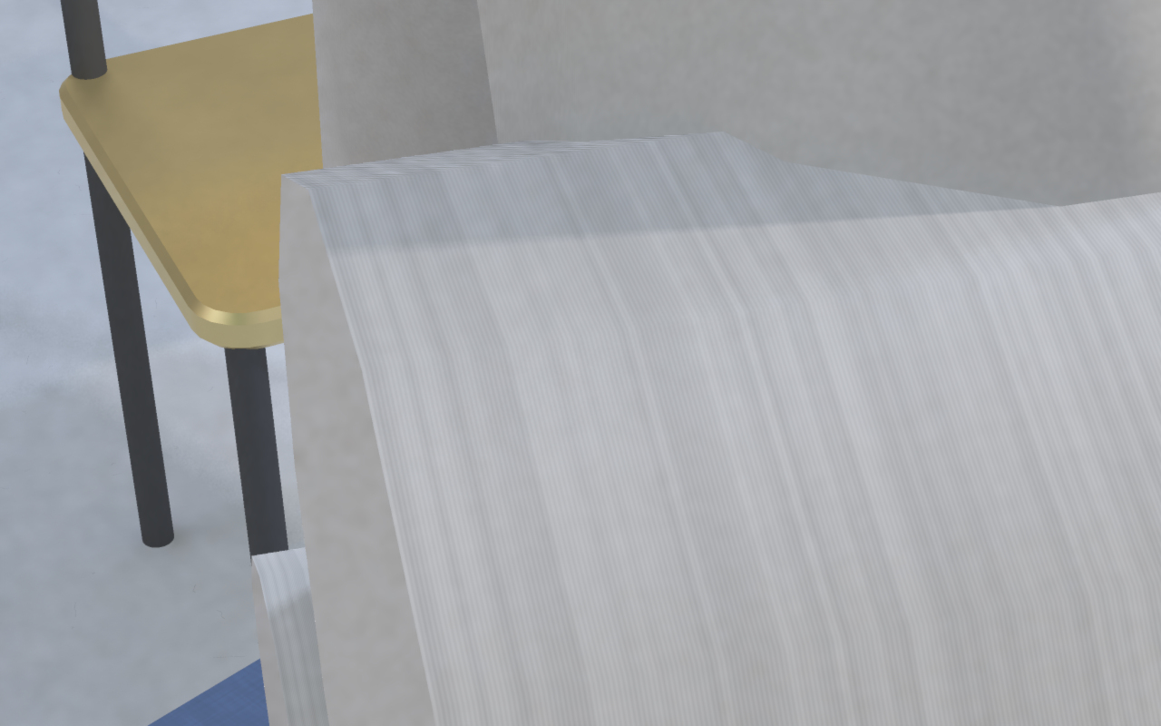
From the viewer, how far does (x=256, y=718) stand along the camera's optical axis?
826 mm

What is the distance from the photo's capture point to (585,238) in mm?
189

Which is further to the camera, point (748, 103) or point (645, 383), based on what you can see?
point (748, 103)

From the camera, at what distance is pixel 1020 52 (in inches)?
7.57

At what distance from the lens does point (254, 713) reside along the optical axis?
0.83 m

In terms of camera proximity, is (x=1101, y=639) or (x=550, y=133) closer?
(x=1101, y=639)

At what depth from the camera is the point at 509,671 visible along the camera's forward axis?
0.17 metres

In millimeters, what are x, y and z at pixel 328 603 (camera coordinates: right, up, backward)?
(-22, -21, -241)

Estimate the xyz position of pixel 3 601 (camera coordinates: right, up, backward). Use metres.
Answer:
(-0.492, -0.203, -2.349)

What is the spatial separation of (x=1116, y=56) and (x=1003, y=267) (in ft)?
0.07

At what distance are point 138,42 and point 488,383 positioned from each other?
3.10 metres

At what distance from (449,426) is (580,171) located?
0.097 ft

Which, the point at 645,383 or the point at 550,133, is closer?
the point at 645,383

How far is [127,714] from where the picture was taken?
2221mm

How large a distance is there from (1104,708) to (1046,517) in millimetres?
12

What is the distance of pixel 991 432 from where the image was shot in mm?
176

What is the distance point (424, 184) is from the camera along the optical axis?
0.642ft

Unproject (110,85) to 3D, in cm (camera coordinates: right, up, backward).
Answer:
(-36.5, 21.5, -213.9)

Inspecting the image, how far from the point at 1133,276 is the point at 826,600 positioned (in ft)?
0.11

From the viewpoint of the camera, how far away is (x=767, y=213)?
19.1cm
